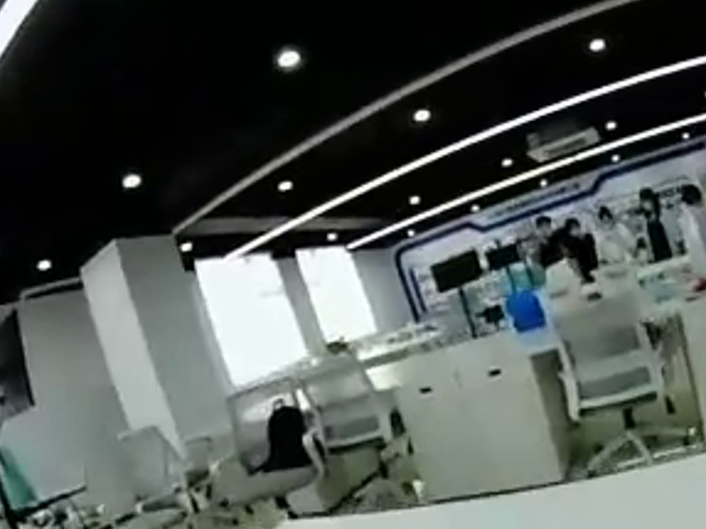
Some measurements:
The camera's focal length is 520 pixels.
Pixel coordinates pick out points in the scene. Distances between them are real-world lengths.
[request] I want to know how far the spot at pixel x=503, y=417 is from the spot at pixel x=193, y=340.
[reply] 3.22 meters
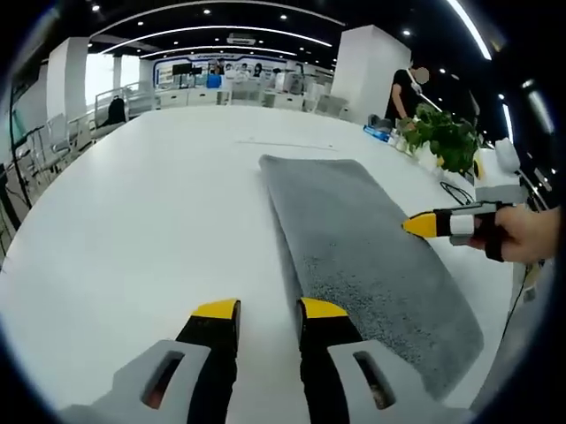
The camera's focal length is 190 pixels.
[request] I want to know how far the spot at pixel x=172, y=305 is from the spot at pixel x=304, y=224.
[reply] 0.13 meters
